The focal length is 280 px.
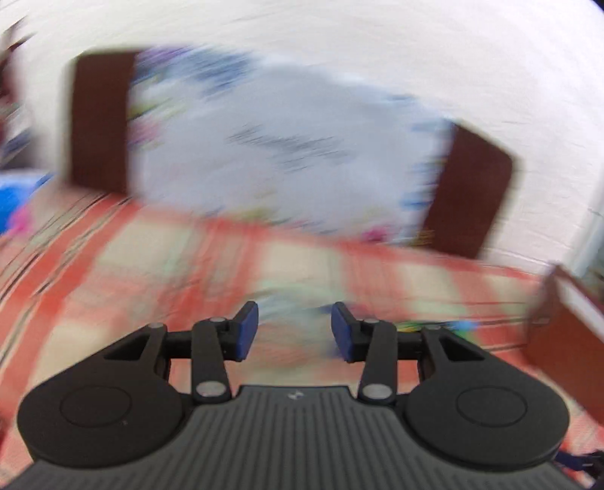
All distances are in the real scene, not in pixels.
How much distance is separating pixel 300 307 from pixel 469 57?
478 millimetres

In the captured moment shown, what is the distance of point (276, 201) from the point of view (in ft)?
1.417

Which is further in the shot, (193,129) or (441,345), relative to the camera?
(193,129)

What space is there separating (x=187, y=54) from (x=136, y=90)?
9.2 cm

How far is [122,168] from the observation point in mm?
386

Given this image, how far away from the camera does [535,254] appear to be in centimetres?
56.2

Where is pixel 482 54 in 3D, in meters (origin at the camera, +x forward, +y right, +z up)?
(0.318, 0.323, 0.323)

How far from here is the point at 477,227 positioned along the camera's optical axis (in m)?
0.475

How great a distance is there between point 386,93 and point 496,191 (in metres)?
0.297

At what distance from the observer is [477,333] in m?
0.323

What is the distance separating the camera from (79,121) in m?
0.335

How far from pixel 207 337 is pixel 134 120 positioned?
39.8cm

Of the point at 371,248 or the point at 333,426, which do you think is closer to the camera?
the point at 333,426

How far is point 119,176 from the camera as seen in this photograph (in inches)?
15.46

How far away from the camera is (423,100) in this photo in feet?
1.209

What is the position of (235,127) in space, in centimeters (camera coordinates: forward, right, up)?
(36.7, -8.2, 16.3)

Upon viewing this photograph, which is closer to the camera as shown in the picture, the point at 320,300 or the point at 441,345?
the point at 441,345
